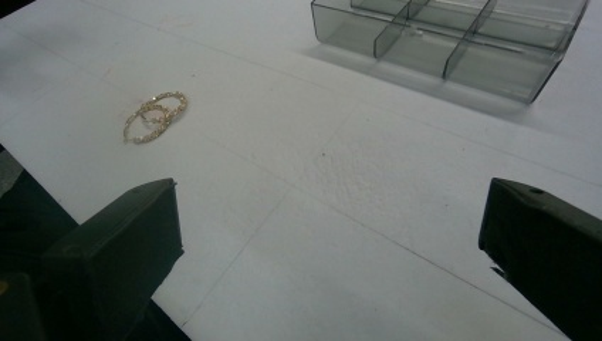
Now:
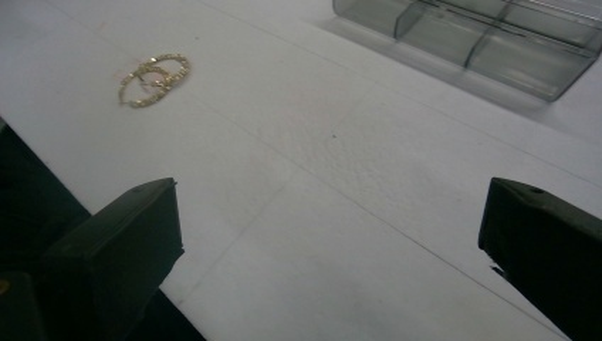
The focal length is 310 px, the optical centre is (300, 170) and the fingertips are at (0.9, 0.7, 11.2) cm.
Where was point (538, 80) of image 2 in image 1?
[515, 84]
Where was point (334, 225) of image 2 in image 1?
[327, 238]
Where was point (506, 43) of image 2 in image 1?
[481, 53]
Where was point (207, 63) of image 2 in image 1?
[203, 98]
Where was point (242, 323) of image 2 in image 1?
[243, 340]
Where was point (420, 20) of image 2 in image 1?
[399, 40]
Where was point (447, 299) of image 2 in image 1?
[442, 302]
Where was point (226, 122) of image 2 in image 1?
[222, 150]
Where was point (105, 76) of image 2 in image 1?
[110, 116]
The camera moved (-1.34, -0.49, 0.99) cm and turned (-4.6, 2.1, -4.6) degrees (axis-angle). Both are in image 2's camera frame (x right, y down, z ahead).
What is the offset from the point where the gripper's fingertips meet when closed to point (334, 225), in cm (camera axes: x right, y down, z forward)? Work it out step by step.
In image 1: (327, 238)
Lens distortion: small
Corrected for the turn = (327, 238) rotated by (4.6, -2.1, 4.6) degrees = (311, 214)
Parallax in x = 311 - 334 = -23 px
Pixels from centre = 311 - 300 = 11 px
Depth = (focal length * move right - pixels from centre * move ahead) / parallax = (310 * (-1.34) - 11 * 0.99) / (-23) = (-415.4 - 10.89) / (-23) = -426.29 / (-23) = 18.5 cm
Right of the camera = (x - centre x) * depth / focal length = (334 - 300) * 18.5 / 310 = 2.0 cm
Down from the camera = (y - centre y) * depth / focal length = (225 - 170) * 18.5 / 310 = 3.3 cm
Offset = (right, down, depth) - fingertips = (2.0, 3.3, 18.5) - (0.9, 0.7, 11.2) = (1.1, 2.6, 7.3) cm
Would closing now pinch that exact spot? no
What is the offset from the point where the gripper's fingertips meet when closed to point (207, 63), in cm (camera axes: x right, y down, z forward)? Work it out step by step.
In image 1: (203, 98)
Lens distortion: small
Corrected for the turn = (203, 98) rotated by (4.6, -2.1, 4.6) degrees = (195, 62)
Parallax in x = 195 - 207 = -12 px
Pixels from centre = 195 - 300 = -105 px
Depth = (focal length * move right - pixels from centre * move ahead) / parallax = (310 * (-1.34) - (-105) * 0.99) / (-12) = (-415.4 - (-103.95)) / (-12) = -311.45 / (-12) = 26.0 cm
Right of the camera = (x - centre x) * depth / focal length = (207 - 300) * 26.0 / 310 = -7.8 cm
Down from the camera = (y - centre y) * depth / focal length = (63 - 170) * 26.0 / 310 = -9.0 cm
Offset = (right, down, depth) - fingertips = (-7.8, -9.0, 26.0) - (0.9, 0.7, 11.2) = (-8.7, -9.7, 14.8) cm
Would closing now pinch that exact spot? no
